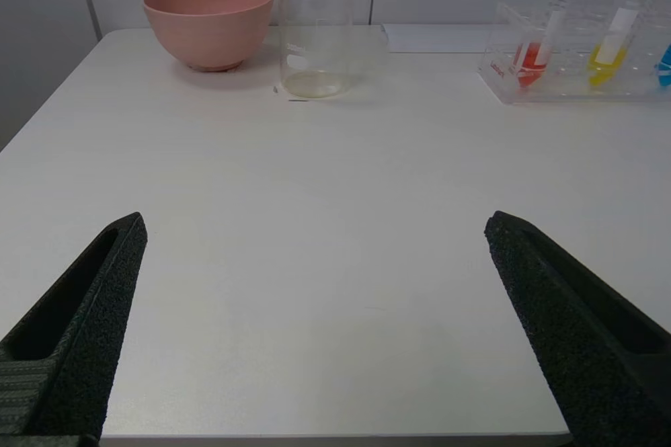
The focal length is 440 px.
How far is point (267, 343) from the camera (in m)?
0.246
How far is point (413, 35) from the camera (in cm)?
57.3
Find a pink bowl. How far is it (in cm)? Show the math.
Position in the image: (210, 31)
Edge pixels: (156, 35), (265, 35)
Apparent span = 265 − 156 = 109 px
Actual span ≈ 12.2 cm
Distance = focal length × actual span ÷ apparent span = 440 × 12.2 ÷ 109 = 49.2 cm
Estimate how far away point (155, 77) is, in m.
0.499
